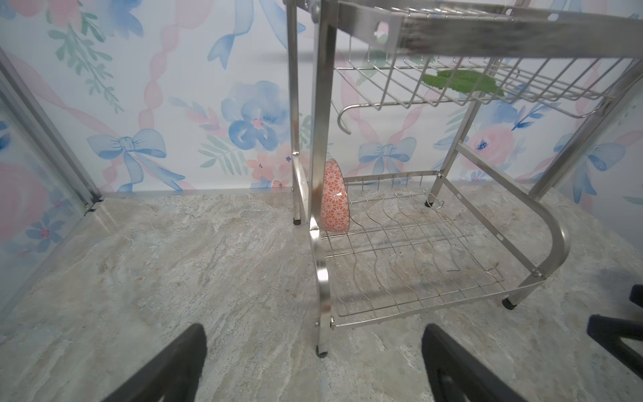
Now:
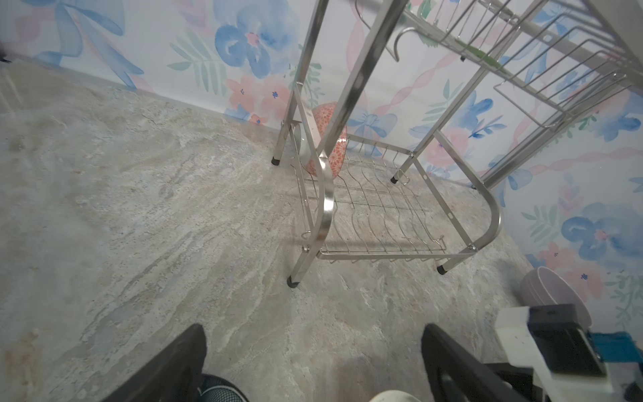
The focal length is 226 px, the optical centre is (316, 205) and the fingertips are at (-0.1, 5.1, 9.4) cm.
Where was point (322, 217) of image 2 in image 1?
[319, 288]
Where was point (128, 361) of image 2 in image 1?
out of view
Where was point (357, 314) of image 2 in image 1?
[399, 380]
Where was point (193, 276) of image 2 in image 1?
[226, 360]
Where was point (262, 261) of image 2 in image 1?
[289, 332]
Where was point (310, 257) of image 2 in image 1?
[324, 330]
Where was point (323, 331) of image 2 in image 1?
out of view
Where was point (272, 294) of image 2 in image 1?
[301, 369]
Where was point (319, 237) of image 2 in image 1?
[324, 308]
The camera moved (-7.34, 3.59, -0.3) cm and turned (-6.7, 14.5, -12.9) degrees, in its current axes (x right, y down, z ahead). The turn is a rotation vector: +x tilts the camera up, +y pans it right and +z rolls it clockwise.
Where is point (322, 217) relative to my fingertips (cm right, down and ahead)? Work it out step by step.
Match in image 1: (319, 288)
Lens distortion: small
Corrected for the turn = (319, 288) rotated by (6.7, -14.5, 12.9) degrees = (246, 254)
Shift in x = 246 - 322 = -76 px
Pixels from centre = 246 - 316 = -70 px
Depth = (focal length · move right - pixels from centre · move ahead) / shift = (226 · (-7.34) - (-70) · (-0.3)) / (-76) = (-1658.84 - 21) / (-76) = -1679.84 / (-76) = 22.1 cm
Right of the camera ≈ 0.6 cm
Down from the camera ≈ 1.0 cm
From the fingertips = (right, down, depth) - fingertips = (0.6, 1.0, 22.1) - (-0.1, 5.1, 9.4) = (0.7, -4.1, 12.7) cm
Between the fingers? no
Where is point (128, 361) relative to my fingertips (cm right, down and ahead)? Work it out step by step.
Match in image 1: out of view, so can't triangulate
Estimated depth ≈ 20.4 cm
Right of the camera ≈ -17.1 cm
Down from the camera ≈ 13.2 cm
From the fingertips = (right, down, depth) - fingertips = (-17.1, 13.2, 20.4) - (-0.1, 5.1, 9.4) = (-17.0, 8.1, 11.0) cm
Between the fingers? no
